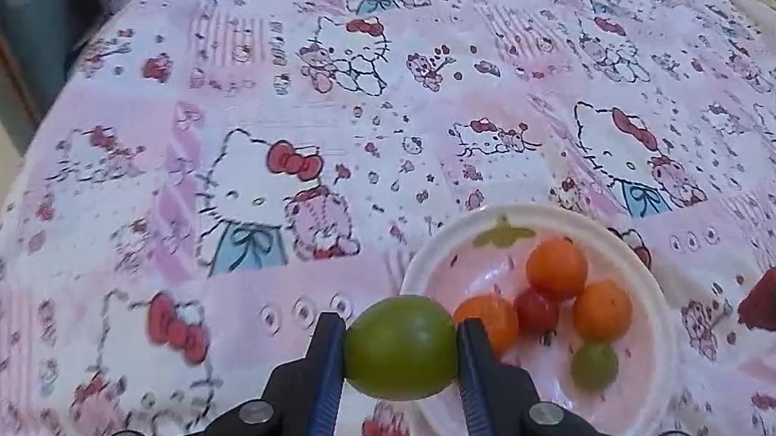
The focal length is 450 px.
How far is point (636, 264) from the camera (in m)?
0.302
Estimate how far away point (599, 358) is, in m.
0.255
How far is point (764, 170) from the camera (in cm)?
37.9
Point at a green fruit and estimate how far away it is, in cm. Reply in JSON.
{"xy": [402, 344], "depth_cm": 11.1}
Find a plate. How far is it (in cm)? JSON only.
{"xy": [477, 253], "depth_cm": 31.2}
